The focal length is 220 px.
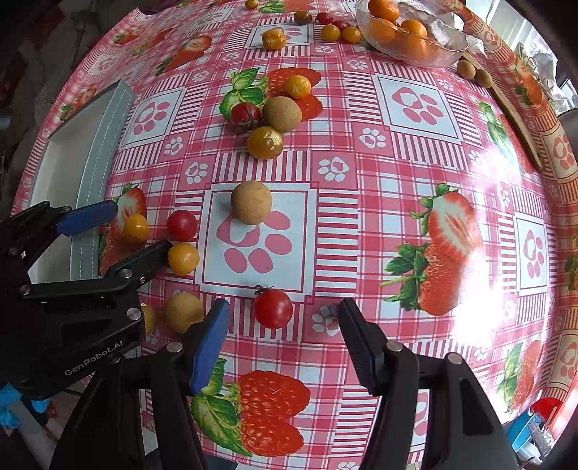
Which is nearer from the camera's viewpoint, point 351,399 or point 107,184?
point 351,399

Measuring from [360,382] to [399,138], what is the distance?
154 millimetres

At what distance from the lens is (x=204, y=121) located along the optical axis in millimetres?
155

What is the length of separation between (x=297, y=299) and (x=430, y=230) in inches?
3.77

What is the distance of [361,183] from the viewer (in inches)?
5.13

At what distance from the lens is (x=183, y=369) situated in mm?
65

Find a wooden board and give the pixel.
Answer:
(516,119)

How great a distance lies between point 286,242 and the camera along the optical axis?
0.434 feet

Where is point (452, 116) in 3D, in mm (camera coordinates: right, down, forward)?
(149, -115, 127)

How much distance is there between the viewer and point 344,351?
118mm

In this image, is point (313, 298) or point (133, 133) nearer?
point (313, 298)

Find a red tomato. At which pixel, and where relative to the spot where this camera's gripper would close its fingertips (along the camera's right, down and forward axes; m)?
(272, 307), offset (-0.007, -0.005, -0.018)

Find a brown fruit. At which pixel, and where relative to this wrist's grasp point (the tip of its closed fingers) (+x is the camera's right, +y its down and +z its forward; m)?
(251,202), offset (-0.018, -0.060, -0.012)

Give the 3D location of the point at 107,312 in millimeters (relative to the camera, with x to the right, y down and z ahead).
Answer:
(-79, 30, 74)

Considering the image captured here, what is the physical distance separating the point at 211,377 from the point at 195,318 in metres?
0.046

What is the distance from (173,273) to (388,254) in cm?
14.0

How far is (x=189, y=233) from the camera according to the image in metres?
0.130

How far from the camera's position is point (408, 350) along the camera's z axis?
6.8 centimetres

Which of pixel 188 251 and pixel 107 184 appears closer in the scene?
pixel 188 251

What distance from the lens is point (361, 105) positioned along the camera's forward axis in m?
0.139
